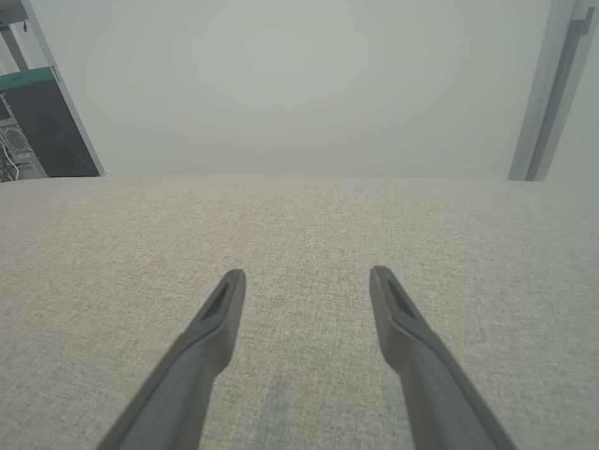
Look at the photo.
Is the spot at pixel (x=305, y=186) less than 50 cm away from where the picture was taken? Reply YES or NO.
YES.
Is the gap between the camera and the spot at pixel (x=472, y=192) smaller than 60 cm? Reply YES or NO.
YES.
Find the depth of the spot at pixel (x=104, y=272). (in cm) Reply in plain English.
The distance from the camera to the spot at pixel (x=104, y=272) is 21.2 cm.
